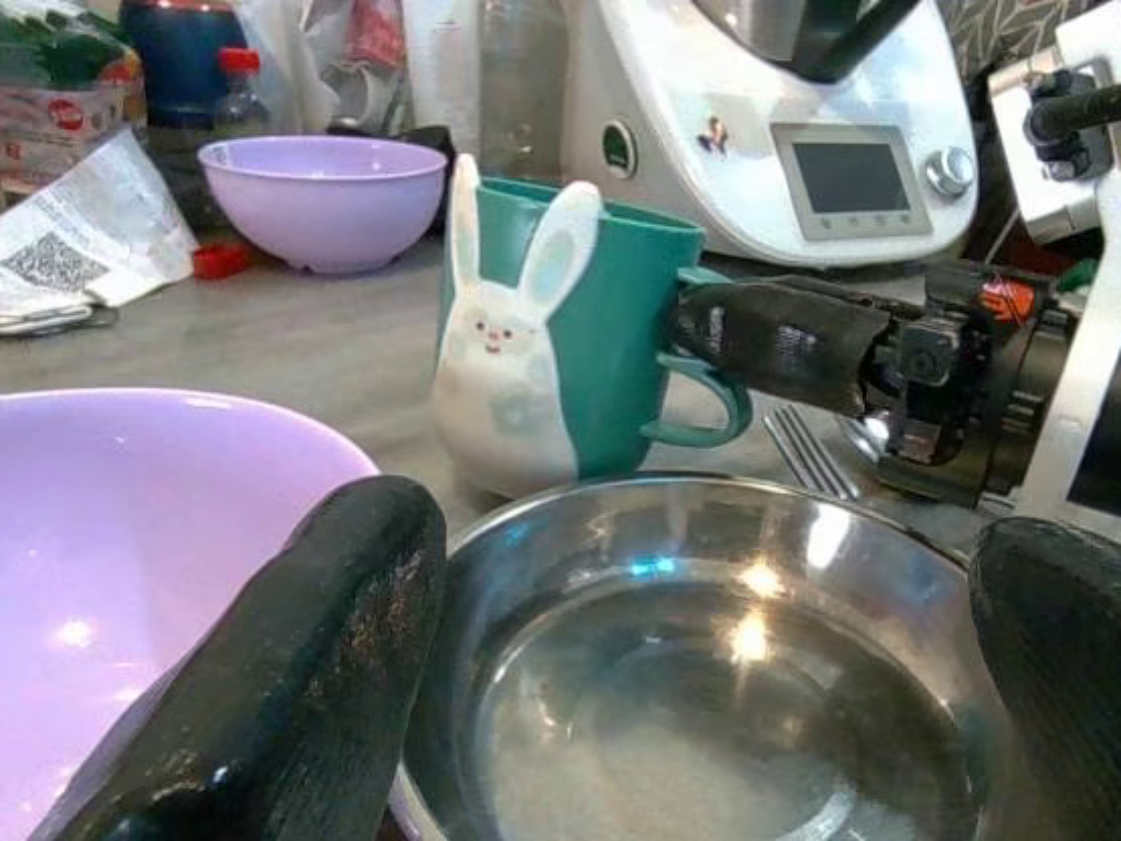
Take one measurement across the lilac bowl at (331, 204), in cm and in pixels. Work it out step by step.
Actual span ≈ 12.3 cm
Edges: (219, 204), (437, 204)
Apparent span = 437 - 219 = 218 px
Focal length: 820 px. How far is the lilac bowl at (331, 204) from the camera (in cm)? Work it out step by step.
Distance from the camera = focal length · actual span / apparent span = 820 · 12.3 / 218 = 46.3 cm
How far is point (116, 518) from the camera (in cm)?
20.2
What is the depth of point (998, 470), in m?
0.208
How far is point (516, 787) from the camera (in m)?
0.178
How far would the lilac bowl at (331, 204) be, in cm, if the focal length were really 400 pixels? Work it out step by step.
Distance from the camera = focal length · actual span / apparent span = 400 · 12.3 / 218 = 22.6 cm
